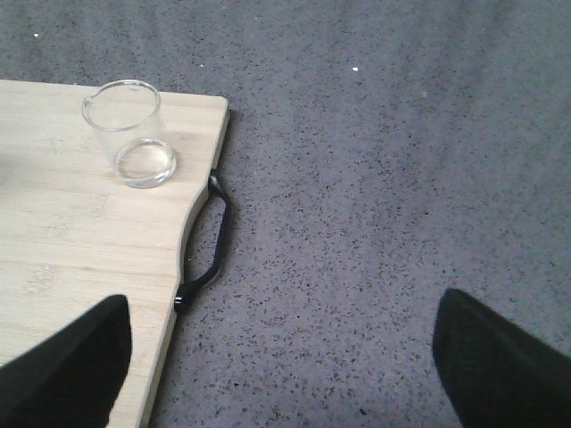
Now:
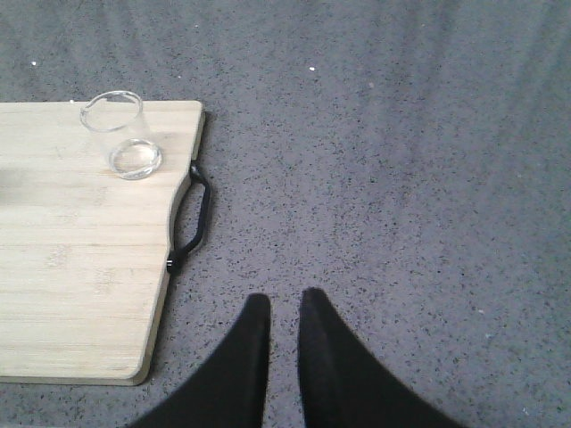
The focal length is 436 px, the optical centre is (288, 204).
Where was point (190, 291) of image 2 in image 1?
[200, 336]
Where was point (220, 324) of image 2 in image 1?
[236, 386]
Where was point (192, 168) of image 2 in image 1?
[211, 178]
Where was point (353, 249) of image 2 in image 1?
[403, 299]
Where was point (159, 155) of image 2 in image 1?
[173, 160]
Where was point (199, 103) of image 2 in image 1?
[224, 100]
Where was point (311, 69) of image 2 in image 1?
[355, 69]
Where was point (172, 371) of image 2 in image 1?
out of view
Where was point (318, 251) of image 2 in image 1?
[359, 297]
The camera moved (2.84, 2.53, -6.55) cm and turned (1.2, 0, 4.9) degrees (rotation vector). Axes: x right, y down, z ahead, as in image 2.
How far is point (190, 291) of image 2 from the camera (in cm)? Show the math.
Same point in image 1: (200, 336)
Lens distortion: small
Corrected for the turn = (200, 336) rotated by (-1.2, 0, -4.9) degrees = (211, 353)
Disparity in y = 353 − 291 = 62 px
Pixels from centre = 353 − 204 = 149 px
Depth = (focal length × move down − pixels from centre × move ahead) ÷ disparity = (436 × 2.53 − 149 × (-6.55)) ÷ 62 = (1103.08 − (-975.95)) ÷ 62 = 2079.03 ÷ 62 = 33.5 cm
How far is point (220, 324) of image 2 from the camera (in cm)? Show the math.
Same point in image 1: (236, 386)
Lens distortion: small
Corrected for the turn = (236, 386) rotated by (-1.2, 0, -4.9) degrees = (252, 401)
Disparity in y = 401 − 324 = 77 px
Pixels from centre = 401 − 204 = 197 px
Depth = (focal length × move down − pixels from centre × move ahead) ÷ disparity = (436 × 2.53 − 197 × (-6.55)) ÷ 77 = (1103.08 − (-1290.35)) ÷ 77 = 2393.43 ÷ 77 = 31.1 cm
